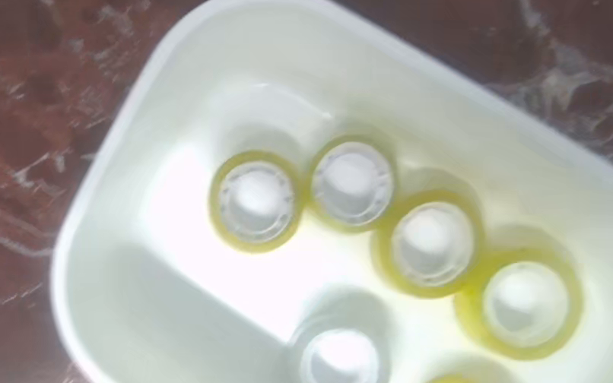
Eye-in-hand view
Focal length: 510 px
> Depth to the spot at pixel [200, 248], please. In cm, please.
25.5cm
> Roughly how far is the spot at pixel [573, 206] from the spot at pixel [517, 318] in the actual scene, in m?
0.051m
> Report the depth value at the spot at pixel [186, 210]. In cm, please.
25.5cm
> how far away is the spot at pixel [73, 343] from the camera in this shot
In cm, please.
18.3cm
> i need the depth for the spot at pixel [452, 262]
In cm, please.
25.4cm
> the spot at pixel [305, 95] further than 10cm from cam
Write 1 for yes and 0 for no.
1
